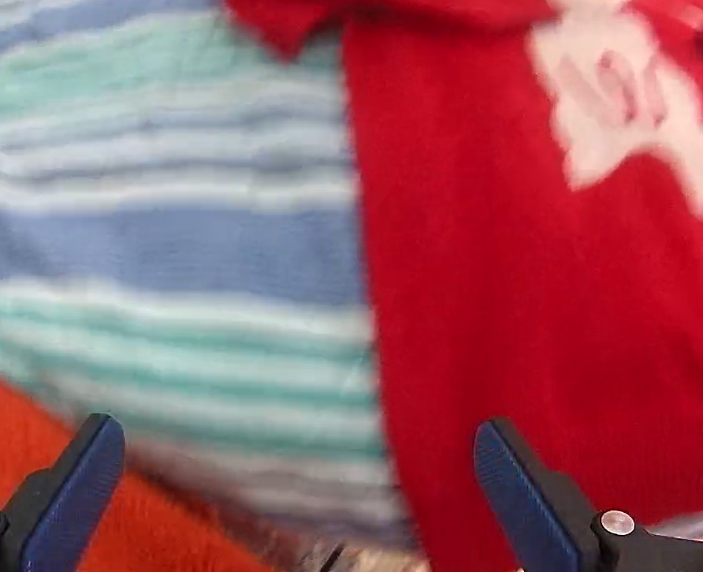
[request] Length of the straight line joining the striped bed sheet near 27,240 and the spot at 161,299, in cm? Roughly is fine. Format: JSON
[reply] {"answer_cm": 11}
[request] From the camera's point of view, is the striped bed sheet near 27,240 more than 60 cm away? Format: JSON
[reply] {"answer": false}
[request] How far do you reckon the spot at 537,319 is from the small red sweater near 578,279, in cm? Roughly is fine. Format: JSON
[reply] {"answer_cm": 3}
